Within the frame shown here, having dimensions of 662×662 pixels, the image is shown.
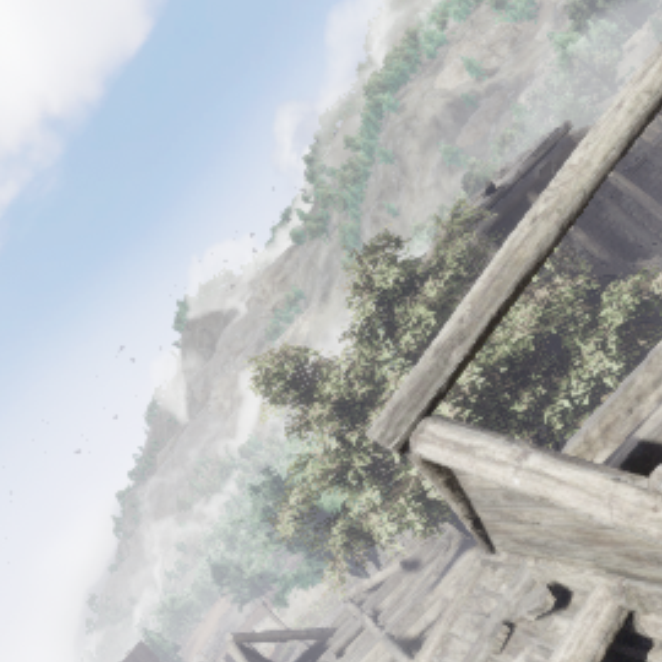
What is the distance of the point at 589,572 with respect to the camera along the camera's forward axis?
28.6ft

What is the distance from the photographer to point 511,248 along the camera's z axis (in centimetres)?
875

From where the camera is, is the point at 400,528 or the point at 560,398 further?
the point at 400,528

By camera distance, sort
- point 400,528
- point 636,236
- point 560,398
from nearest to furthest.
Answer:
point 560,398 < point 400,528 < point 636,236

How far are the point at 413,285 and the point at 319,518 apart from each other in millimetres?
23516

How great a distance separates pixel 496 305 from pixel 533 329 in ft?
38.6

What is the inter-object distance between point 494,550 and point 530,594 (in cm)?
194

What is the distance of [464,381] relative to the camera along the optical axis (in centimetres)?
1840

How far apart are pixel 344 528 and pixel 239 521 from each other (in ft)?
72.1

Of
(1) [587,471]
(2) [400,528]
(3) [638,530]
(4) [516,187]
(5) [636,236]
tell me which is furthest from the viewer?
(5) [636,236]

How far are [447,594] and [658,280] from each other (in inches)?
471

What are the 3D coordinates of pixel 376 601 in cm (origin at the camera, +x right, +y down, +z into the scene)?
(179, 1131, 3175)

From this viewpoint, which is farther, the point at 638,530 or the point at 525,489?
the point at 525,489

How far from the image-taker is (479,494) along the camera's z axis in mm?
9086

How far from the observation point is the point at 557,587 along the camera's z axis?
383 inches

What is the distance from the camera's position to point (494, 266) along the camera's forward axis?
8.75 metres

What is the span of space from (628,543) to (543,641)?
2881 mm

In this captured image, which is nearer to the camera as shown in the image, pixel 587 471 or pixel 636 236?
pixel 587 471

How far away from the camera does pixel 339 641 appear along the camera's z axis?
29.7 meters

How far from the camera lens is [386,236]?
23.4 m

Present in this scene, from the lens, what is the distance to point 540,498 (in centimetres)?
691

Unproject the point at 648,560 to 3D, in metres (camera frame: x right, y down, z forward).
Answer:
(2.66, 2.01, 6.94)

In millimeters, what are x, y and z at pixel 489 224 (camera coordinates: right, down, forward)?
(5111, -3346, 28198)
